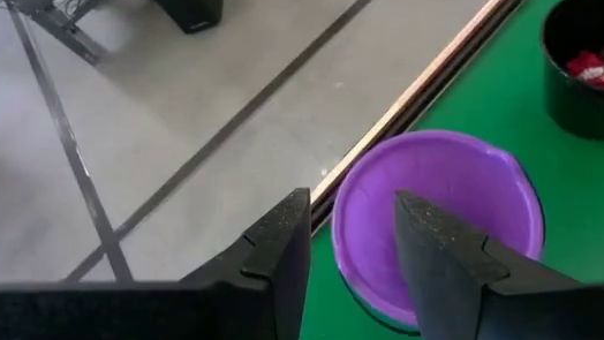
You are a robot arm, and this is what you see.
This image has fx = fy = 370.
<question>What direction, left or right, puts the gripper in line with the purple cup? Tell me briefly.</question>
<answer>Going by the photo, right.</answer>
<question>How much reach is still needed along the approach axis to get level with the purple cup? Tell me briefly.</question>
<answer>About 0.244 m along the axis.</answer>
